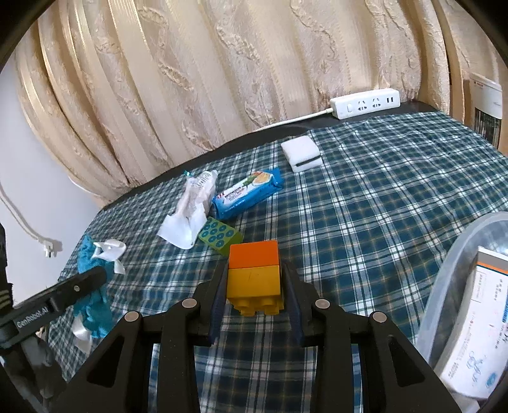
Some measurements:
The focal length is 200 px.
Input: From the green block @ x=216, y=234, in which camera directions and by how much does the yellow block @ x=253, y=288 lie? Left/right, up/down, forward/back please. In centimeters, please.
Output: 4.2 cm to the right, then 1.7 cm down, then 11.7 cm back
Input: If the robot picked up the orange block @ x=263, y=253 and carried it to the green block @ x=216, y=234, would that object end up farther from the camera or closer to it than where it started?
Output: Farther
